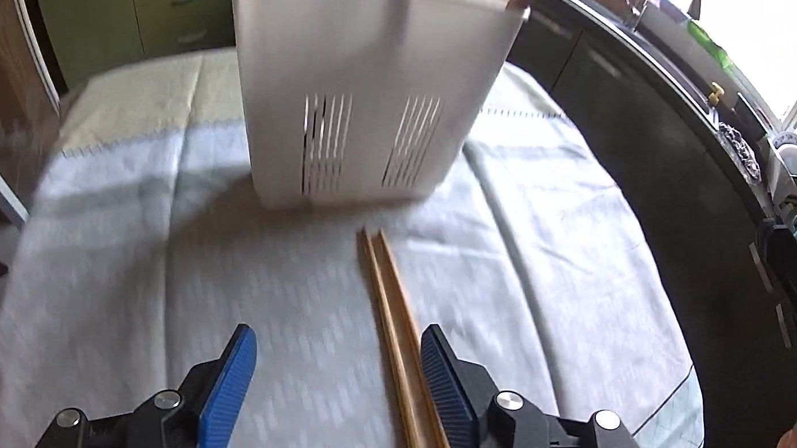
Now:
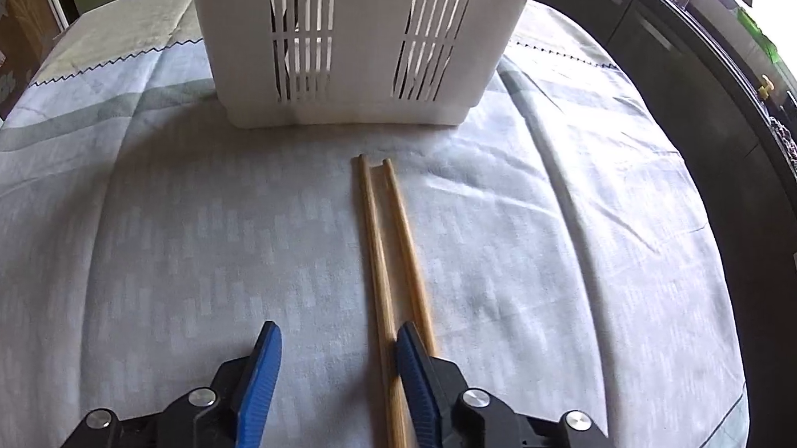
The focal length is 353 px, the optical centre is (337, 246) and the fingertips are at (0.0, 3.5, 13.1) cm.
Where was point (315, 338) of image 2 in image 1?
[346, 359]
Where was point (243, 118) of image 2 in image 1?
[272, 203]
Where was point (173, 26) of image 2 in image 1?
[188, 107]
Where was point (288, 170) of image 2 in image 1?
[311, 243]
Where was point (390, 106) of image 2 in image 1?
[380, 192]
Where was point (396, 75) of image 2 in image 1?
[385, 174]
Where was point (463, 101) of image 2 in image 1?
[432, 182]
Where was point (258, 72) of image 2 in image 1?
[290, 175]
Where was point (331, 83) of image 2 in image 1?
[340, 181]
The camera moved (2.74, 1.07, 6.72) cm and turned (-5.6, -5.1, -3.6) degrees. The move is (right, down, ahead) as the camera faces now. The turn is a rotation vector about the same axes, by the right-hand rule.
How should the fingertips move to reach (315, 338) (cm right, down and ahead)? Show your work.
Same point in image 1: (346, 359)
Lens distortion: small
Corrected for the turn = (346, 359) rotated by (5.6, 5.1, 3.6) degrees = (371, 324)
Parallax in x = 371 - 315 = 56 px
Pixels from centre = 371 - 337 = 34 px
Depth = (focal length · move right - pixels from centre · move ahead) / parallax = (353 · 2.74 - 34 · 6.72) / 56 = (967.22 - 228.48) / 56 = 738.74 / 56 = 13.2 cm
Right of the camera = (x - centre x) · depth / focal length = (315 - 337) · 13.2 / 353 = -0.8 cm
Down from the camera = (y - centre y) · depth / focal length = (338 - 246) · 13.2 / 353 = 3.4 cm
Offset = (right, down, depth) - fingertips = (-0.8, 3.4, 13.2) - (0.0, 3.5, 13.1) = (-0.8, -0.1, 0.1) cm
Would closing now pinch that exact spot? yes
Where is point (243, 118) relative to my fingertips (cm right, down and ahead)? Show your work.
Same point in image 1: (272, 203)
Lens distortion: too large to triangulate
Depth ≈ 16.5 cm
Right of the camera ≈ -4.8 cm
Down from the camera ≈ -6.4 cm
Offset = (right, down, depth) - fingertips = (-4.8, -6.4, 16.5) - (0.0, 3.5, 13.1) = (-4.8, -9.9, 3.4) cm
Would closing now pinch that exact spot? no
